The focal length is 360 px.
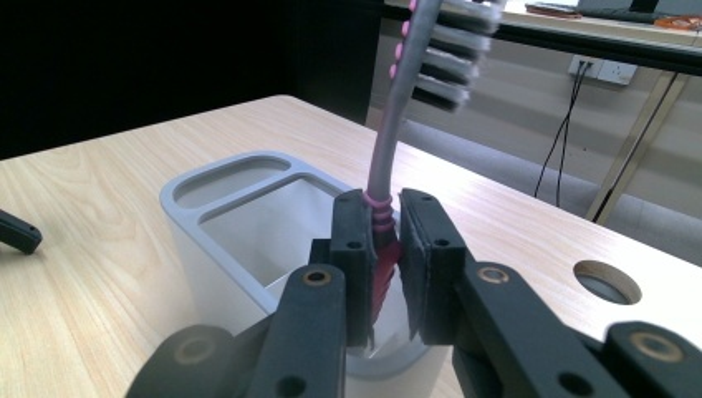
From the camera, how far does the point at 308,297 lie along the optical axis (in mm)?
64

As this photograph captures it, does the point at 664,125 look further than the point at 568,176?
No

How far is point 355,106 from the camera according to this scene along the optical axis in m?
1.456

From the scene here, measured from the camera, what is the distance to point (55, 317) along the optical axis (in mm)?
247

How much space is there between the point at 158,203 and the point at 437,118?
141.3cm

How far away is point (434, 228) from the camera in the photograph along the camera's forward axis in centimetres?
8.3

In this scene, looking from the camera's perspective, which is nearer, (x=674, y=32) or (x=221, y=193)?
(x=221, y=193)

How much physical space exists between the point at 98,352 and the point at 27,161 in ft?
1.077

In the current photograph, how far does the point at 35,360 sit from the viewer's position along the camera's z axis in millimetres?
221

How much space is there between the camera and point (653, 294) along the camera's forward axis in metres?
0.288

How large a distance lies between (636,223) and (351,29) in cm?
125.8

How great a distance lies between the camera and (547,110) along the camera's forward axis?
1.273 meters

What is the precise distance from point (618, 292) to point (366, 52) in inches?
48.87

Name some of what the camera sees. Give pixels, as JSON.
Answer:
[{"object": "toothbrush", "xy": [389, 156]}]

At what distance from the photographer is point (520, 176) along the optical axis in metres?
1.533

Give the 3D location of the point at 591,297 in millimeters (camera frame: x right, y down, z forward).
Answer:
(191, 78, 282)

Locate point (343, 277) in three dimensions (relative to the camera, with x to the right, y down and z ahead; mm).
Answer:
(-1, 15, 70)

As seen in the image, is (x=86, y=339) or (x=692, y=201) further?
(x=692, y=201)
